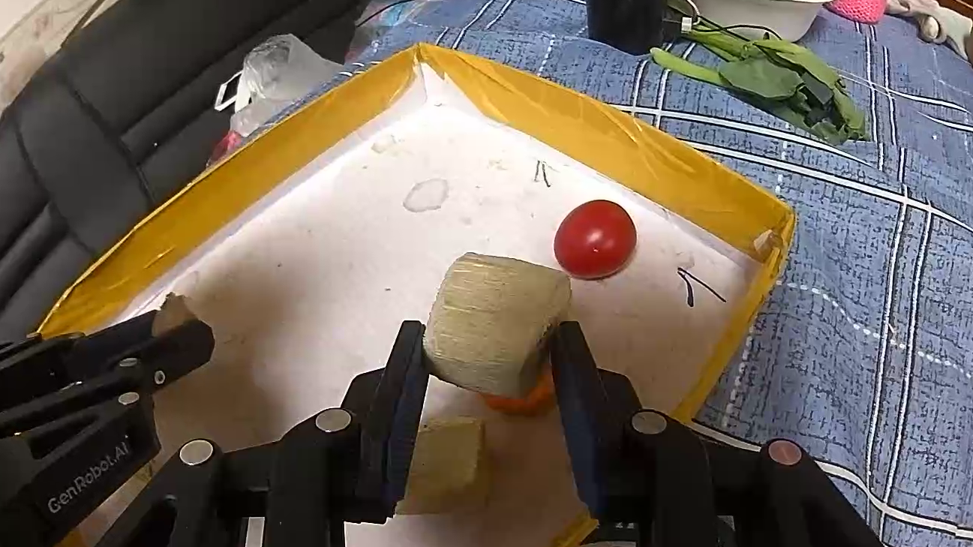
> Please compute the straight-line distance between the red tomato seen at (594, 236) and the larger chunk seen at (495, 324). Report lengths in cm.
It comes to 7.6 centimetres.
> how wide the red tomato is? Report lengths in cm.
About 3.3 centimetres.
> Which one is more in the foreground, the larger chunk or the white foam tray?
The nearer one is the larger chunk.
